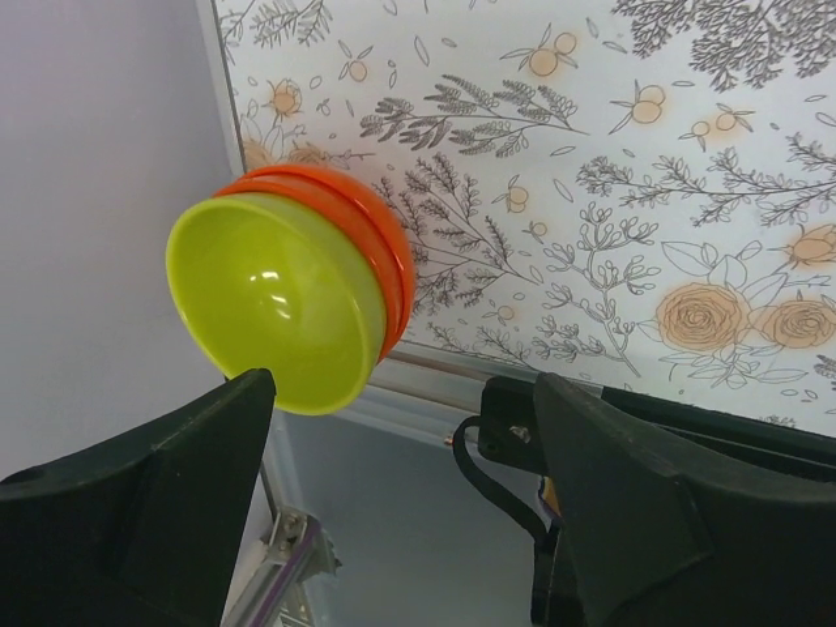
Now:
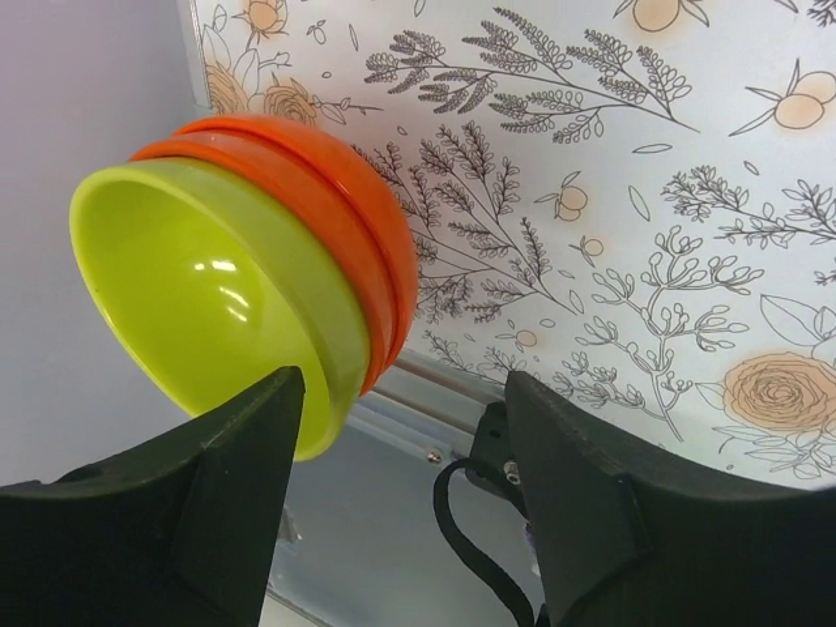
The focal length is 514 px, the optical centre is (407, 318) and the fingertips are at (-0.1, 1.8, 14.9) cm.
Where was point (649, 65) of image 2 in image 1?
[548, 97]
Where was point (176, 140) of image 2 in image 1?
[240, 183]
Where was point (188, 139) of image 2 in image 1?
[248, 180]
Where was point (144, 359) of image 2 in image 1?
[212, 351]
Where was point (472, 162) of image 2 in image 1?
[443, 181]
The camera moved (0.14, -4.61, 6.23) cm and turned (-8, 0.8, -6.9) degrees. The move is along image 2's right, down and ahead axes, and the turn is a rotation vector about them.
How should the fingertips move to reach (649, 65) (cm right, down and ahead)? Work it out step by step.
Match in image 1: (548, 97)
Lens distortion: small
With the camera's turn undone = (548, 97) rotated by (8, -0.8, 6.9) degrees = (582, 27)
Shift in x = 582 - 649 = -67 px
Pixels from centre = 582 - 407 = 175 px
Depth = (focal length · move right - pixels from centre · move ahead) / shift = (514 · 0.14 - 175 · 6.23) / (-67) = (71.96 - 1090.25) / (-67) = -1018.29 / (-67) = 15.2 cm
Right of the camera ≈ 7.3 cm
Down from the camera ≈ -7.6 cm
Offset = (right, down, depth) - fingertips = (7.3, -7.6, 15.2) - (-0.1, 1.8, 14.9) = (7.4, -9.4, 0.3) cm
Would closing now pinch that exact spot? no
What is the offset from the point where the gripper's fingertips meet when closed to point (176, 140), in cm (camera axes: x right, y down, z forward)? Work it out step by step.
Match in image 1: (240, 183)
Lens distortion: small
With the camera's turn undone = (240, 183) rotated by (8, -0.8, 6.9) degrees = (246, 81)
Shift in x = 246 - 176 = 70 px
Pixels from centre = 246 - 407 = -161 px
Depth = (focal length · move right - pixels from centre · move ahead) / shift = (514 · 0.14 - (-161) · 6.23) / 70 = (71.96 - (-1003.03)) / 70 = 1074.99 / 70 = 15.4 cm
Right of the camera = (x - centre x) · depth / focal length = (176 - 407) · 15.4 / 514 = -6.9 cm
Down from the camera = (y - centre y) · depth / focal length = (140 - 318) · 15.4 / 514 = -5.3 cm
Offset = (right, down, depth) - fingertips = (-6.9, -5.3, 15.4) - (-0.1, 1.8, 14.9) = (-6.8, -7.1, 0.5) cm
Would closing now pinch that exact spot? no
